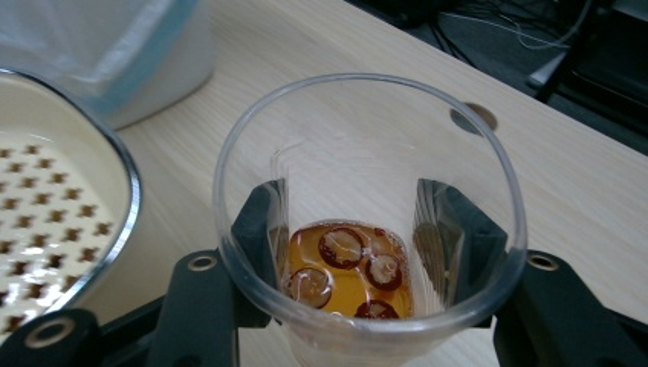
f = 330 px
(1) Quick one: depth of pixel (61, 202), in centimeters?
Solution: 13.9 centimeters
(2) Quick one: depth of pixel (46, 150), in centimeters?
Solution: 15.5 centimeters
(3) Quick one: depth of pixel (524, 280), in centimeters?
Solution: 6.8 centimeters
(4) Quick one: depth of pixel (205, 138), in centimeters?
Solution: 30.5 centimeters
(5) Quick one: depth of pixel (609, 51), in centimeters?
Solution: 86.7 centimeters
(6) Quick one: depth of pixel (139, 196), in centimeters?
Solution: 11.4 centimeters
